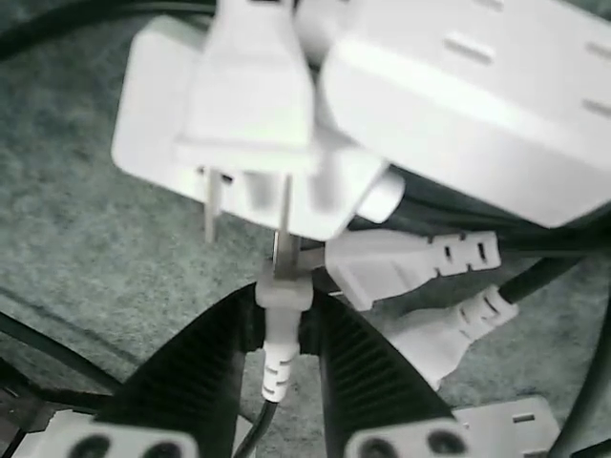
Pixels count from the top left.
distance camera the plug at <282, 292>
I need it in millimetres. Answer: The plug at <282, 292> sits about 115 millimetres away.
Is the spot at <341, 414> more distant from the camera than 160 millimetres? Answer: No
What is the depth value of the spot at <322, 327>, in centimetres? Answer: 11.5 centimetres, roughly.
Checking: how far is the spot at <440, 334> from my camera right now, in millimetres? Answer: Somewhere near 119 millimetres.
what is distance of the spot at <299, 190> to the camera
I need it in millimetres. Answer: It's 87 millimetres away.
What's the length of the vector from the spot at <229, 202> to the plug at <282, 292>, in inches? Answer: Best guess: 1.4 inches.
